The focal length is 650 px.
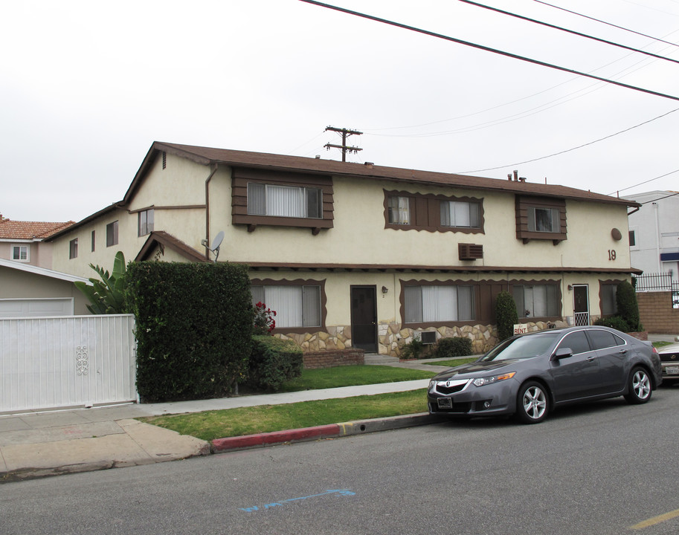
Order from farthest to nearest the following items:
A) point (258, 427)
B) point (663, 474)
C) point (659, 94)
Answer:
1. point (659, 94)
2. point (258, 427)
3. point (663, 474)

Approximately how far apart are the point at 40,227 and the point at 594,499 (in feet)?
157

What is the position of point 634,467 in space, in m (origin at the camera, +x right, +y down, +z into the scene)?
(3.25, 2.20, 7.14)

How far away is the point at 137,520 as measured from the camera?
583cm

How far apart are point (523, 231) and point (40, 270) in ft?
52.7

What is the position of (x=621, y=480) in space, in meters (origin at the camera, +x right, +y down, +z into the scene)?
(2.87, 2.17, 6.62)

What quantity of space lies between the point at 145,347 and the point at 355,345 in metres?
9.17

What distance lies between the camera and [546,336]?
11.4 metres

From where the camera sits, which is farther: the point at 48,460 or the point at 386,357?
the point at 386,357

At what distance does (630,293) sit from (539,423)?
1788 centimetres

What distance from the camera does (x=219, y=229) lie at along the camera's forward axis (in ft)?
58.9

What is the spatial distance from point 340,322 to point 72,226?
669 inches

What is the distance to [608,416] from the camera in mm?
10641

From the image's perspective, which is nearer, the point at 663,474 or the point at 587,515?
the point at 587,515

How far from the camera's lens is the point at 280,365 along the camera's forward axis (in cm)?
1355

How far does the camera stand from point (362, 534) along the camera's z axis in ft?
17.2

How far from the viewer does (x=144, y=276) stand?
40.4 feet

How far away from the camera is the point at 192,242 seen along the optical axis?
1872 centimetres

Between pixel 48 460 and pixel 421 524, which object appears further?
pixel 48 460

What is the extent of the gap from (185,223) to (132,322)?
728cm

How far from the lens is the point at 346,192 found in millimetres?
20234

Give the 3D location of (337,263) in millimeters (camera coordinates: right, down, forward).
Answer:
(-68, -125, 19781)

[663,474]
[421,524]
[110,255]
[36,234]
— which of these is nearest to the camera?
[421,524]
